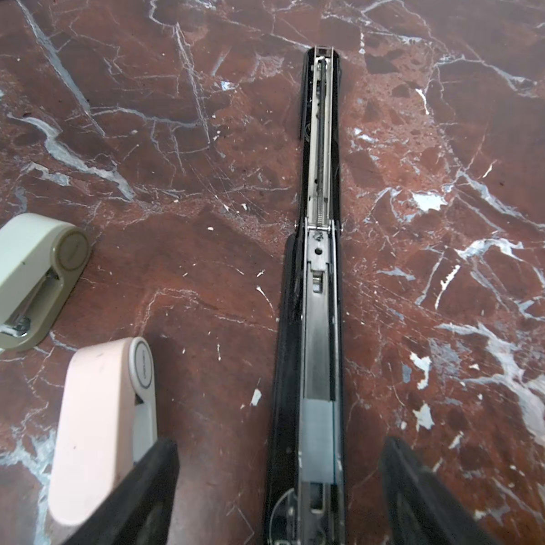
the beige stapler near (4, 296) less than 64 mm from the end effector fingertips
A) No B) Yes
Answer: A
